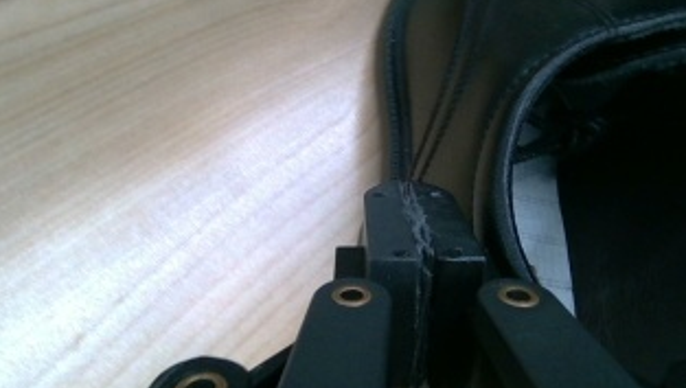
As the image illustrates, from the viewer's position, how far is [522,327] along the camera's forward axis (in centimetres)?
6.7

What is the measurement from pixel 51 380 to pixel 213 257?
0.055 meters

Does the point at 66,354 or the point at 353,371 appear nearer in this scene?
the point at 353,371

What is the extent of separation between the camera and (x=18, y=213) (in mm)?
143

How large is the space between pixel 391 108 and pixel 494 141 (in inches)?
3.71

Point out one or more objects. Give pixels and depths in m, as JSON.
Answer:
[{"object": "shoe", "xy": [595, 172], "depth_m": 0.192}]

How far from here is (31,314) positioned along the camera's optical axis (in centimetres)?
13.4

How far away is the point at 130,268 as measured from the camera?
0.145 m

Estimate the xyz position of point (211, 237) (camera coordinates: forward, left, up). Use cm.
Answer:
(15.6, 4.3, -1.4)

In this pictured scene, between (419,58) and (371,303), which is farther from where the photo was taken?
(419,58)

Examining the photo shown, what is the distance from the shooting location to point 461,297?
3.25 inches

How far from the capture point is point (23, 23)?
166 mm

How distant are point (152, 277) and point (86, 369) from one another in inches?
1.20

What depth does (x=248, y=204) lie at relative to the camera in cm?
16.3

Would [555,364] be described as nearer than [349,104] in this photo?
Yes

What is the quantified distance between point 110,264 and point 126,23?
0.295 feet

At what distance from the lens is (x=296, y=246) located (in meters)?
0.162

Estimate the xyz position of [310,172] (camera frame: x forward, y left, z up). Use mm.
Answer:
(174, 12, 8)
